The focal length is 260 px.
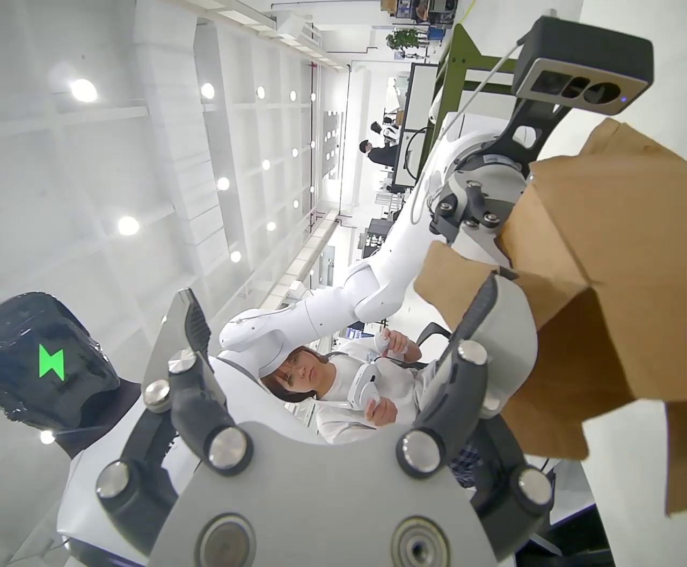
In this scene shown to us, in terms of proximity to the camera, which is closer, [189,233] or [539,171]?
[539,171]

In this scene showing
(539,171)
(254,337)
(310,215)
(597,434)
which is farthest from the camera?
(310,215)

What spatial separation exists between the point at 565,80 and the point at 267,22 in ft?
21.170

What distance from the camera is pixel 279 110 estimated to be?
5701mm

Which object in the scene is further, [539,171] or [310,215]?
[310,215]

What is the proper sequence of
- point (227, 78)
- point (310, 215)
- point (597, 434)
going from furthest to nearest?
point (310, 215), point (227, 78), point (597, 434)

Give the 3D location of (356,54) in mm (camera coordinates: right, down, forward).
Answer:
(426, -5282, 5770)

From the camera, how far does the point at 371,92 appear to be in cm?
608.3

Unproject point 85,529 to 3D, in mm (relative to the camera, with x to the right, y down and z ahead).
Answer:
(-280, 279, 236)

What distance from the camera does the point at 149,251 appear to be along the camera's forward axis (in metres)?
3.915

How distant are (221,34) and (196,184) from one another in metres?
2.619

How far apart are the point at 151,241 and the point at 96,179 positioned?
3.574 ft

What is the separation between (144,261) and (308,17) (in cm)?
551.6

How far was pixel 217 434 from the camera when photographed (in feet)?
0.188

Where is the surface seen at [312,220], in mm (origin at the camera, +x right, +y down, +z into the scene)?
(-761, -1585, 7369)

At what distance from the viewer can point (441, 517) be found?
0.047 metres

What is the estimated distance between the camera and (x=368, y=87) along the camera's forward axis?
6080 millimetres

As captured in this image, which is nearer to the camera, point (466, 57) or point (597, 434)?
point (597, 434)

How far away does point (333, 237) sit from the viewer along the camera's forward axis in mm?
7062

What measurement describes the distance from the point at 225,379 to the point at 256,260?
19.123 feet

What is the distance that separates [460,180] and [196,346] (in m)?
0.196

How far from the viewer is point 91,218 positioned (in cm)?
317.4

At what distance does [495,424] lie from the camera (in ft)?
0.253
